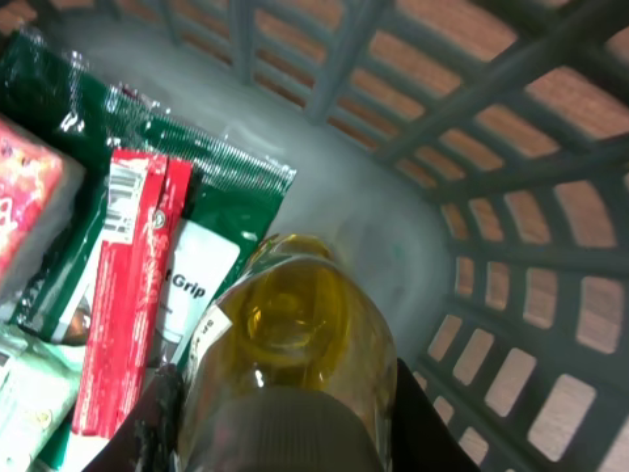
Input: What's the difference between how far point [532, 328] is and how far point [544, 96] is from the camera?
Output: 0.049 m
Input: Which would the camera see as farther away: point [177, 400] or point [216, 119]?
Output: point [216, 119]
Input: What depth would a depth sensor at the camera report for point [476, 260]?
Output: 0.182 m
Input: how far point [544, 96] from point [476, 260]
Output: 0.096 m
